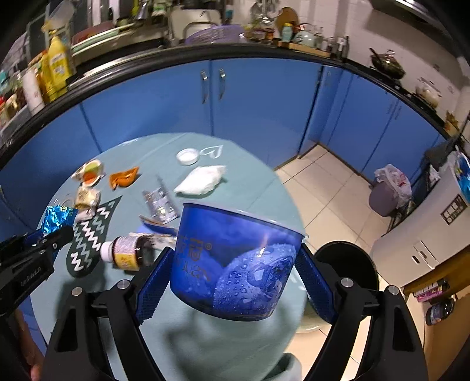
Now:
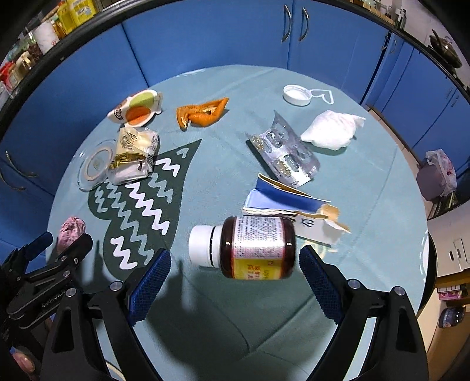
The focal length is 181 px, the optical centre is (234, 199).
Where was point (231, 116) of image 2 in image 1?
[142, 178]
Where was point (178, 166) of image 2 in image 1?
[108, 212]
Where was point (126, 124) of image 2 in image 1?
[83, 183]
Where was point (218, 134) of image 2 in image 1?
[131, 192]
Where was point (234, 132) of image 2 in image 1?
[141, 190]
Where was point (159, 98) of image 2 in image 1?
[102, 167]
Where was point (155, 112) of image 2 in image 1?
[100, 176]
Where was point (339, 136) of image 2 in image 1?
[199, 184]
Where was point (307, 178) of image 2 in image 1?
[175, 216]
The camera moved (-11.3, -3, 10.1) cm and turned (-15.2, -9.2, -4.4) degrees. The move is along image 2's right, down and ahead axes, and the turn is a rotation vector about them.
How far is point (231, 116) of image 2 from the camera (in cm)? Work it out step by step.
Same point in image 1: (142, 178)
Lens distortion: too large to triangulate
Estimated depth ~ 20.4 cm
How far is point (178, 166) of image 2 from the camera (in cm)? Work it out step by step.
Same point in image 1: (108, 212)
Lens distortion: too large to triangulate
Estimated depth ~ 18.0 cm
